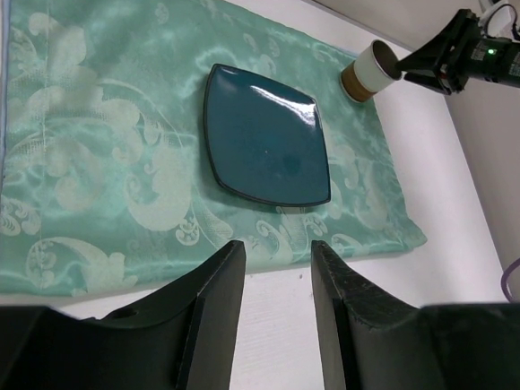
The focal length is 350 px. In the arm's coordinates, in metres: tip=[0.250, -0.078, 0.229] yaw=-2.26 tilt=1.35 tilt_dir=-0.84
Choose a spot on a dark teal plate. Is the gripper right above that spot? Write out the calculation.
Dark teal plate: pixel (262, 125)
Going straight down, the gripper lands at: (143, 308)
Offset right in the picture ≈ 0.106 m
Offset up in the picture ≈ 0.235 m
Picture right, in the arm's axes = (cos(yaw), sin(yaw)) = (cos(-2.26), sin(-2.26)) = (-0.636, -0.772)
Picture up, in the arm's axes = (-sin(yaw), cos(yaw)) = (0.772, -0.636)
Move = offset right × picture right + offset up × picture up = 0.106 × (-0.636, -0.772) + 0.235 × (0.772, -0.636) = (0.114, -0.231) m
Goal = tip + move = (0.250, -0.078) + (0.114, -0.231) = (0.364, -0.309) m
Distance to move = √(0.114² + (-0.231)²) = 0.258 m
Lined up (within 0.02 m)? 0.258 ≥ 0.02, so no
